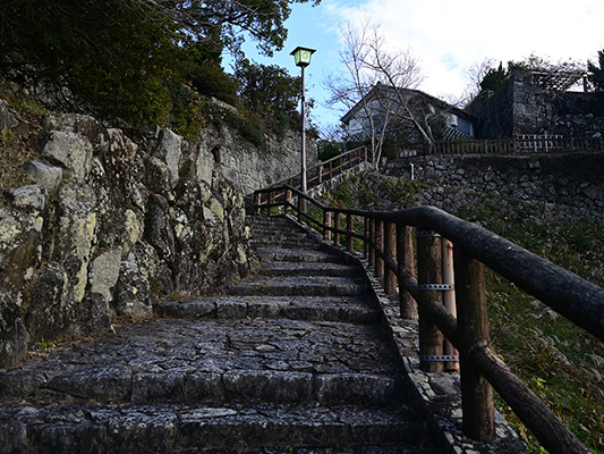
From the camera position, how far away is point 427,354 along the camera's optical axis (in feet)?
7.49

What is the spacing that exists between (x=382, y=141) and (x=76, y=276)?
1917 cm

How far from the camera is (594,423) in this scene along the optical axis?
9.69ft

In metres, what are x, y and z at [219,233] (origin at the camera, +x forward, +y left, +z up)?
(5.32, 1.05, -0.08)

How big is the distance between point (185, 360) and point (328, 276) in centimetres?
346

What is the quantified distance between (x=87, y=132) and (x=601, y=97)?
2790 cm

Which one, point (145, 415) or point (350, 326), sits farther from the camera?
point (350, 326)

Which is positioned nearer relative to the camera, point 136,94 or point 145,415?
point 145,415

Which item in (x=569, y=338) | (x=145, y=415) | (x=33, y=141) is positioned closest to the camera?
(x=145, y=415)

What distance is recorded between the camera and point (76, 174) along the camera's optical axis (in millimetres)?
3410

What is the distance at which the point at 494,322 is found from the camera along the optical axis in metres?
5.26

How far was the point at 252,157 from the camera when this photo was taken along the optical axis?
16675 mm

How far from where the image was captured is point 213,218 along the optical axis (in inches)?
209

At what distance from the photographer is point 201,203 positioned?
508cm

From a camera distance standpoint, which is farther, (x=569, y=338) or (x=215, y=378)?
(x=569, y=338)

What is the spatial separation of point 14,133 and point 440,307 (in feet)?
11.2

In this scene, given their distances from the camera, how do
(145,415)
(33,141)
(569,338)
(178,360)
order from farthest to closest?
(569,338)
(33,141)
(178,360)
(145,415)

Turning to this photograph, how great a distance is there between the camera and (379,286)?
459 cm

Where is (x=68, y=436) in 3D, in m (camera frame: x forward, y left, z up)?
(1.98, 1.10, -0.98)

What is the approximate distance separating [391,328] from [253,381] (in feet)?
3.91

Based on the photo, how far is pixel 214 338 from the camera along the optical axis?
10.9 ft

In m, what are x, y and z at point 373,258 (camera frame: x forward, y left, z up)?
(5.56, -0.96, -0.42)

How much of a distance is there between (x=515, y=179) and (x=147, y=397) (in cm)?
1919
